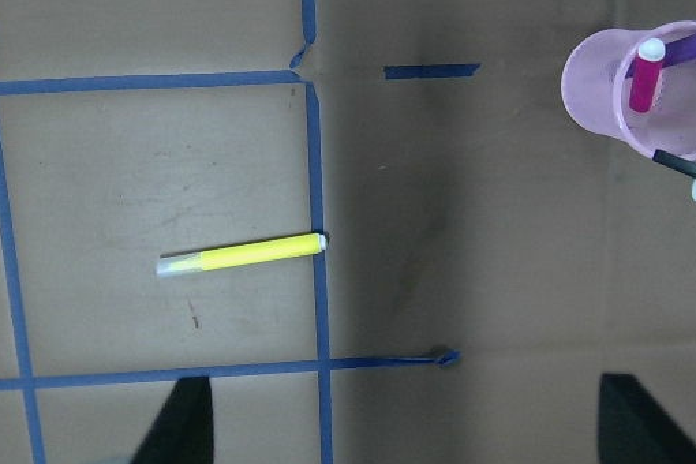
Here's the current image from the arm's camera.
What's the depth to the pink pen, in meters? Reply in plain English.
From the viewpoint of this photo, the pink pen is 0.380 meters away.
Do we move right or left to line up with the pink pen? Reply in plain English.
With respect to the fingers, the pink pen is located on the right.
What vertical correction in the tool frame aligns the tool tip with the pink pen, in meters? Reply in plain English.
Aligning the fingers with the pink pen, as seen in the wrist camera, takes a vertical move of 0.097 meters up.
